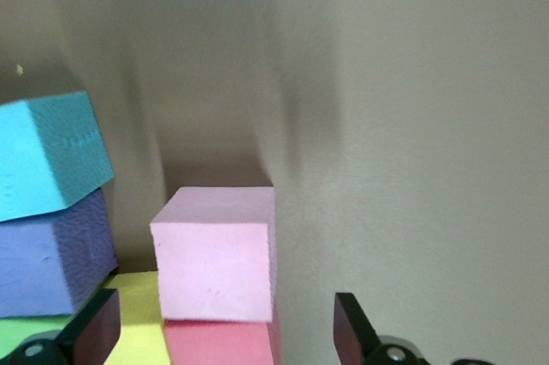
In standard image coordinates, where y grows downward, which of the purple block @ (36, 254) or the crimson red block @ (225, 357) has the larger y value?
Answer: The crimson red block
A cursor meant for the crimson red block @ (225, 357) was placed on the yellow block @ (141, 343) by mistake. Which direction, as seen in this photo, corrects it: left or right?
Answer: Right
Suppose someone at the camera is told the crimson red block @ (225, 357) is rightward of the purple block @ (36, 254). Were they told the truth?
Answer: Yes
To slide the light blue block @ (30, 155) toward the centre of the photo, which side of it should you push on, left or right?
Answer: Left
One statement says the green block @ (17, 335) is right of the image centre; another says it is left. Which should be rejected, the second or the first?
Answer: The first
